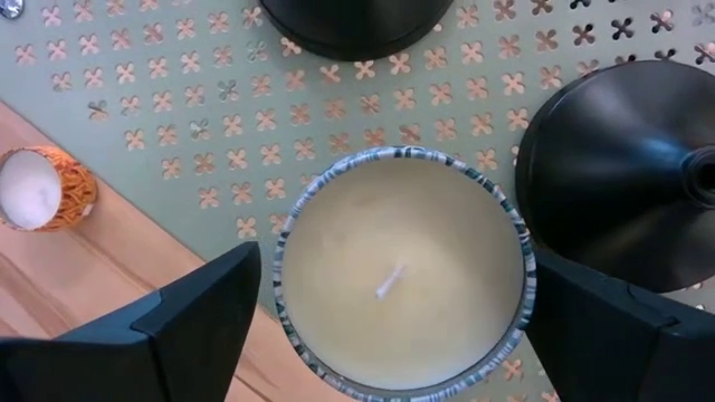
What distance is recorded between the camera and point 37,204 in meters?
0.256

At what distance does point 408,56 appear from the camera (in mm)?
114

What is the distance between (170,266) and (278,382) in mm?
122

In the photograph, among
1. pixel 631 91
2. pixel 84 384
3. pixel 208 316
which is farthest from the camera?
pixel 631 91

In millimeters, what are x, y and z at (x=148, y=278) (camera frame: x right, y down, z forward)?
(-162, 62, 282)

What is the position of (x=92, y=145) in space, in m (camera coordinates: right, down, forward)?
(-0.088, -0.018, 0.120)

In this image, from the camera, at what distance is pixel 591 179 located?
96mm

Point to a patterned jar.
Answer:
(403, 284)

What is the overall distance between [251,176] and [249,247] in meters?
0.028

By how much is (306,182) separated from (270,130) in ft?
0.067

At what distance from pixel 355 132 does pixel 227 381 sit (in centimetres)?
7.7

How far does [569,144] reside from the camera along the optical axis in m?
0.100

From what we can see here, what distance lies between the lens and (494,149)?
0.370ft

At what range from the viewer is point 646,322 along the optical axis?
0.200ft

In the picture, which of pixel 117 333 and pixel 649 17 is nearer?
pixel 117 333

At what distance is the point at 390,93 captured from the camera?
0.375 ft

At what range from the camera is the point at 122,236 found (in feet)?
0.925

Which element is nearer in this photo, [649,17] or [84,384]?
[84,384]
